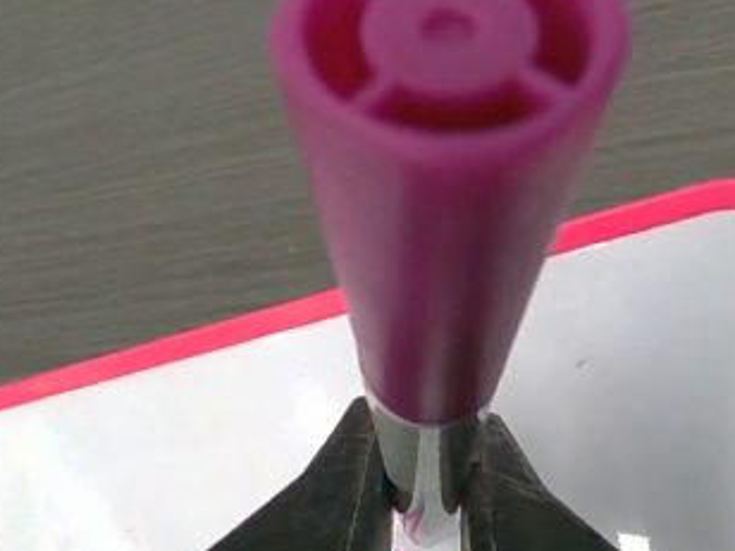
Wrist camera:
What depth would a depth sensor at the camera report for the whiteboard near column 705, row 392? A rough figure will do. 169 mm
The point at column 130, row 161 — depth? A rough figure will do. 545 mm
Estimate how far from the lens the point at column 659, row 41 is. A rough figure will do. 412 mm
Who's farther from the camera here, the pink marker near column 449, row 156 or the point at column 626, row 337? the point at column 626, row 337
